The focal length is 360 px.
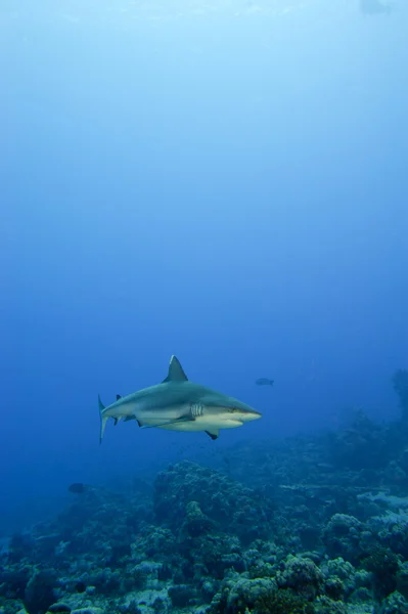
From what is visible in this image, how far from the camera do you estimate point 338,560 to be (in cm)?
745

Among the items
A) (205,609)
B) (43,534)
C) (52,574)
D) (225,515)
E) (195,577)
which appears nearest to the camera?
(205,609)

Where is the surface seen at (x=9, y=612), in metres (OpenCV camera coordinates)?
(-4.73, 7.43, 8.65)

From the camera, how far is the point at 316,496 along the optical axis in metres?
16.3

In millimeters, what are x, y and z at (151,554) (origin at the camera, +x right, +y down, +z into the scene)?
(-1601, 7582, 10914)

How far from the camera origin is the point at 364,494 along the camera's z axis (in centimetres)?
1666

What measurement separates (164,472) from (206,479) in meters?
3.59

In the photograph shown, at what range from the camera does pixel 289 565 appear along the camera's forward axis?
501 cm

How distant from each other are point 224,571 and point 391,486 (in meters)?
12.9

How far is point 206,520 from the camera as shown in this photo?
10.3 metres

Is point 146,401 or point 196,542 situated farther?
point 196,542

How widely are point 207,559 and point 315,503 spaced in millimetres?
8717

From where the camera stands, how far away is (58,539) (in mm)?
19375

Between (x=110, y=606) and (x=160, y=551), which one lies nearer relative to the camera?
(x=110, y=606)

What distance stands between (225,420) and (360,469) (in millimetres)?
18271

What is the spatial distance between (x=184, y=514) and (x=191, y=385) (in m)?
8.53

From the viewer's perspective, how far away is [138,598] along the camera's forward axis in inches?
348

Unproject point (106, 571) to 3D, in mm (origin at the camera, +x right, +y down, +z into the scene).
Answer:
(-2784, 7575, 10188)

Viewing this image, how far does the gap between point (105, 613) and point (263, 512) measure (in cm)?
633

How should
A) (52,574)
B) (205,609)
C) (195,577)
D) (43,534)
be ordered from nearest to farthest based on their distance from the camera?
(205,609)
(195,577)
(52,574)
(43,534)

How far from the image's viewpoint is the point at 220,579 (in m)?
8.19

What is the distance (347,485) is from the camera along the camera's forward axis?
18.2 m
